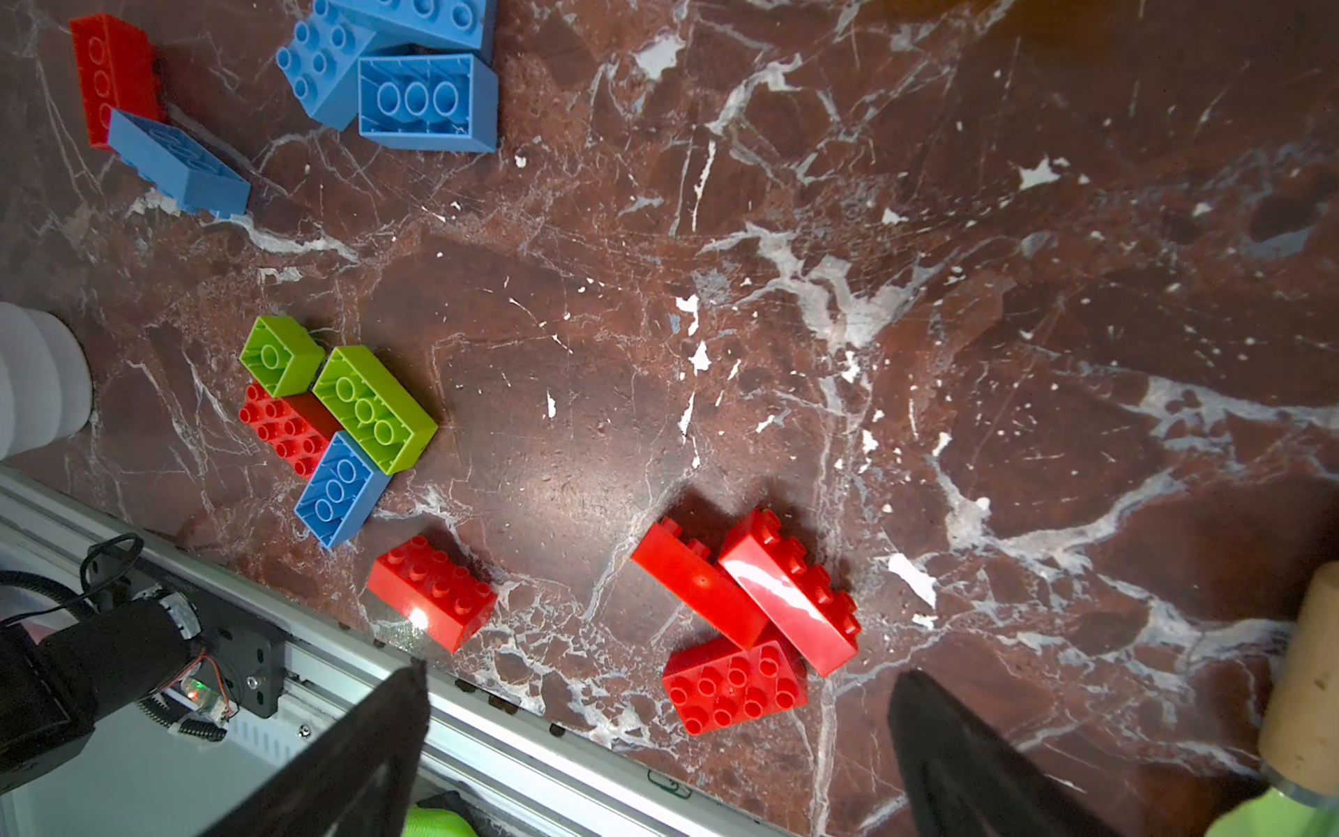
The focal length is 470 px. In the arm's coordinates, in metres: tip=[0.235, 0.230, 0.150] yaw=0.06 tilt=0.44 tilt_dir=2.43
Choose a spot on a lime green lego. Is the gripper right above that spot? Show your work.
Lime green lego: at (392, 428)
Going straight down, the gripper lands at: (741, 482)
Gap right in the picture ≈ -0.185 m
Gap up in the picture ≈ 0.019 m
Picture right, in the arm's axes = (cos(yaw), sin(yaw)) = (cos(0.06), sin(0.06)) = (0.998, 0.060)
Picture up, in the arm's axes = (-sin(yaw), cos(yaw)) = (-0.060, 0.998)
Move = gap right × picture right + gap up × picture up = -0.185 × (0.998, 0.060) + 0.019 × (-0.060, 0.998) = (-0.186, 0.008) m
Goal = tip + move = (0.235, 0.230) + (-0.186, 0.008) = (0.049, 0.238) m
Length of the move = √((-0.186)² + 0.008²) = 0.186 m
Lined up (within 0.02 m)? 0.186 ≥ 0.02, so no
